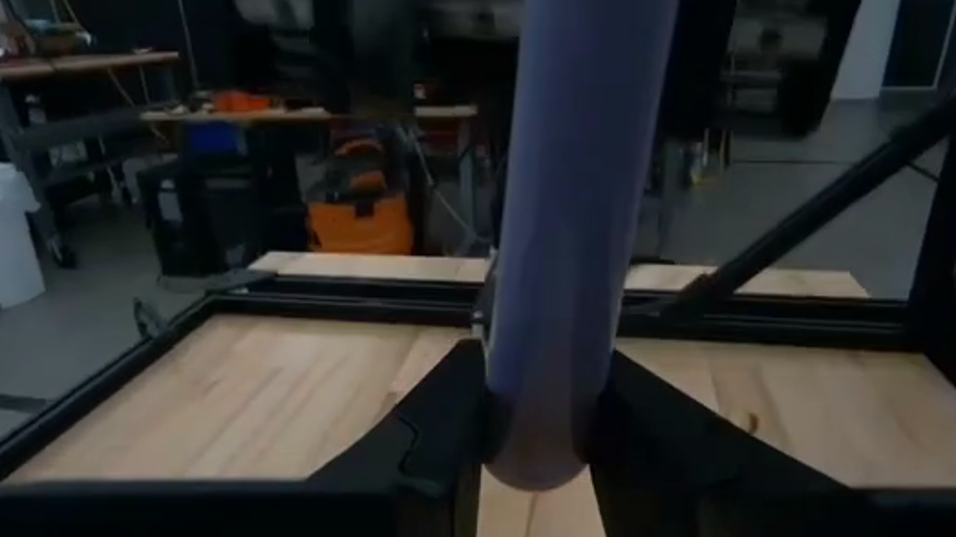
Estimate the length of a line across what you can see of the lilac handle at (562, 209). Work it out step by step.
Actual size: about 1.7 cm
Endpoints: (504, 201), (637, 220)
Size in the image = sqrt((637 - 504)^2 + (220 - 201)^2) = 134 px
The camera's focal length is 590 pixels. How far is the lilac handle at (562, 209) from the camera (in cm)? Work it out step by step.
Depth = focal length * actual size / size in the image = 590 * 1.7 / 134 = 7.5 cm
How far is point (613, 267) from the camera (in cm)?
7.7
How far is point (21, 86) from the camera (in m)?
3.10
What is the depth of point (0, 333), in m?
2.44
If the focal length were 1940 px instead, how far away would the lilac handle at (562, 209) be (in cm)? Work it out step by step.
Depth = focal length * actual size / size in the image = 1940 * 1.7 / 134 = 24.6 cm
